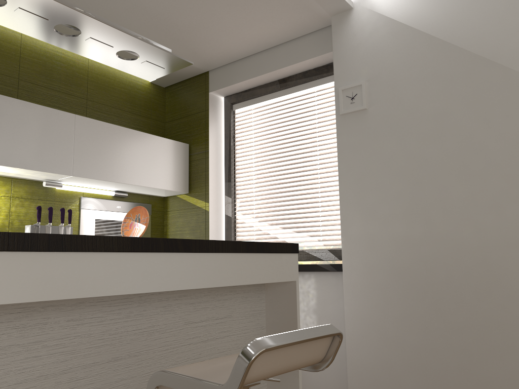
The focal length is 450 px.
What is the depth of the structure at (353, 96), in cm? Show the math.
Edge pixels: (365, 82), (340, 114)
Physical size ≈ 25.9 cm
Size in pixels = sqrt((365 - 340)^2 + (114 - 82)^2) = 41 px
Depth = focal length * physical size / size in pixels = 450 * 25.9 / 41 = 284.3 cm
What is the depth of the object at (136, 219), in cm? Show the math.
Edge pixels: (136, 206), (136, 237)
Physical size ≈ 15.0 cm
Size in pixels = 237 - 206 = 31 px
Depth = focal length * physical size / size in pixels = 450 * 15.0 / 31 = 217.7 cm
